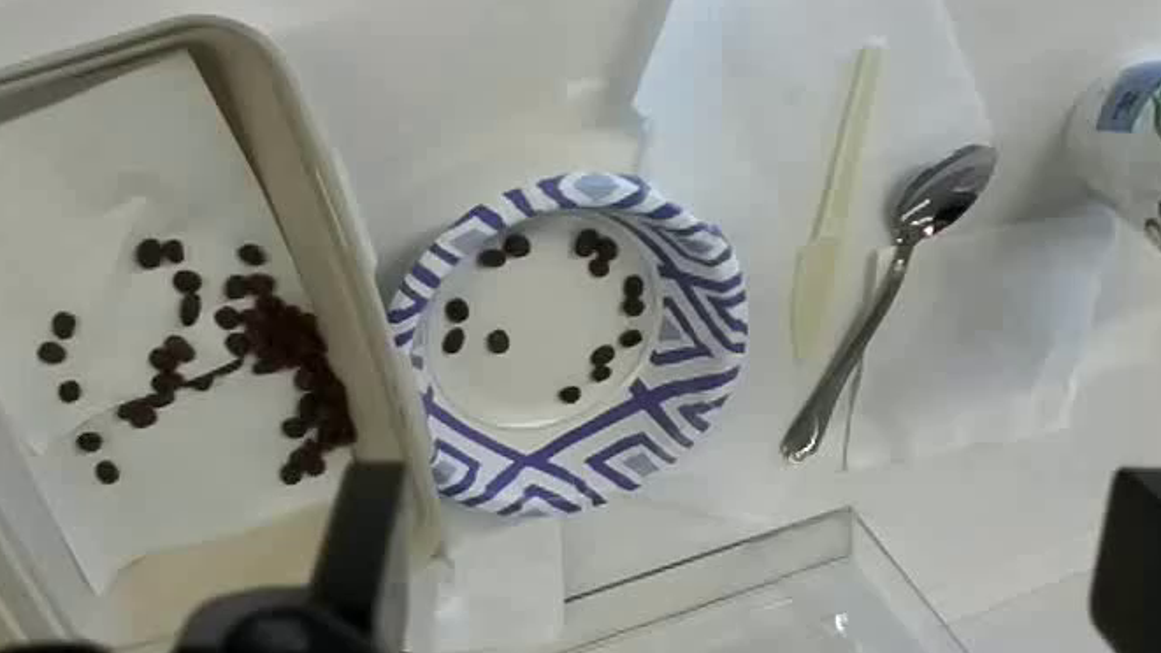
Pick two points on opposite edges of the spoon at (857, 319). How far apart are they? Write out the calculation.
True size: about 15.5 cm
Edges: (781, 439), (969, 146)
Size in pixels = sqrt((969 - 781)^2 + (439 - 146)^2) = 348 px
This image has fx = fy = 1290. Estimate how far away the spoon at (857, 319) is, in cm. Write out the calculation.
Distance from the camera = focal length * true size / size in pixels = 1290 * 15.5 / 348 = 57.5 cm
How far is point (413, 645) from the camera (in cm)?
58.9
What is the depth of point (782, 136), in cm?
51.2
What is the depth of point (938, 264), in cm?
57.1
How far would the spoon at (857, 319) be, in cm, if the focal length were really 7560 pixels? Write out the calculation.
Distance from the camera = focal length * true size / size in pixels = 7560 * 15.5 / 348 = 336.7 cm
